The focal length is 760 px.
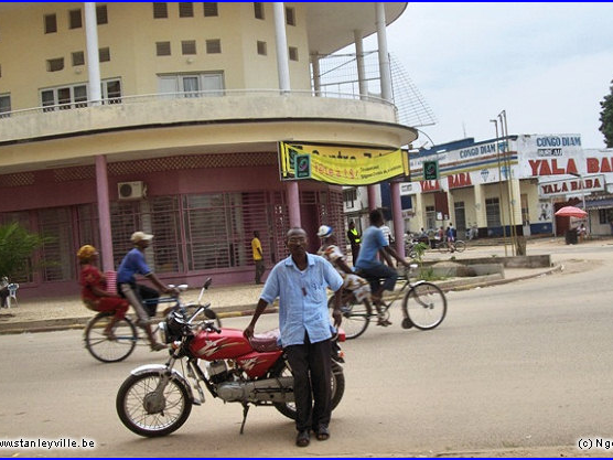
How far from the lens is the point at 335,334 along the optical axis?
6255 mm

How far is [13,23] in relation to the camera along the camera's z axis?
2538 cm

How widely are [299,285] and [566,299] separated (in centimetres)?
989

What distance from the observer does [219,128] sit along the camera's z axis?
21546 millimetres

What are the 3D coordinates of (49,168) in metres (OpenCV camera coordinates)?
(-8.25, -1.98, 24.60)

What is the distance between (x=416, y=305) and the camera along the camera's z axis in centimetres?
1125

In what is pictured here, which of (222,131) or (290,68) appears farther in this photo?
(290,68)

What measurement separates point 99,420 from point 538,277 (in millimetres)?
16706

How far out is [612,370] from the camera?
761 centimetres

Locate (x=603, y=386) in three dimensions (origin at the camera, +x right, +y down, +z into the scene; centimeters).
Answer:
(273, 144, 695)

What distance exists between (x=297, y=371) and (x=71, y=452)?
189 cm

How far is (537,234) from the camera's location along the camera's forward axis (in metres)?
53.8

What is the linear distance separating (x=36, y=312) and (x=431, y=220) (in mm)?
46130

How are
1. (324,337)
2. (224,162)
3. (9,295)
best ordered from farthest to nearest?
(224,162) → (9,295) → (324,337)

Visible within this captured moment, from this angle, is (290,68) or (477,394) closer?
(477,394)

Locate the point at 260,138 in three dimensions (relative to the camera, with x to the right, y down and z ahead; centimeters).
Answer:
(-130, -261, 2176)

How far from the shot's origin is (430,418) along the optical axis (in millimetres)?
6311

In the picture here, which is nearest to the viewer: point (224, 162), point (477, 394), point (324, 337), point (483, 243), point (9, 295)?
point (324, 337)

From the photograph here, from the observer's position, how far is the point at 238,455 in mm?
5658

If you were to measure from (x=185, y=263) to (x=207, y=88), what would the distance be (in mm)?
5653

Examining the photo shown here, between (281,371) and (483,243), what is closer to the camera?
(281,371)

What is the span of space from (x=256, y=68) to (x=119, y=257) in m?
7.54

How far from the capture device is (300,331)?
19.2 ft
